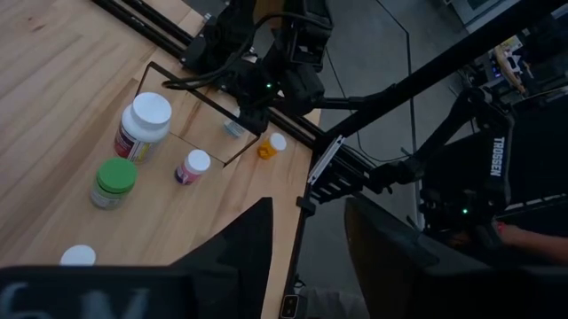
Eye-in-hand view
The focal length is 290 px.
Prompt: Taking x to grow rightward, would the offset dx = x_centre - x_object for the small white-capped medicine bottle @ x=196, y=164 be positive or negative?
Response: Positive.

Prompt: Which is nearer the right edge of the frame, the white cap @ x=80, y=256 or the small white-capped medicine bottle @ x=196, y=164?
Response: The small white-capped medicine bottle.

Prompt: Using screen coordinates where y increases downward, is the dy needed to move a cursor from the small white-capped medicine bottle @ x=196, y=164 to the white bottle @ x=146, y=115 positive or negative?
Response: Negative.

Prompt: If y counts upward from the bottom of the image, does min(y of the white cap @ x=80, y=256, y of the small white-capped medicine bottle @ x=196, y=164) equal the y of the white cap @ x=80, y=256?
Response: Yes.

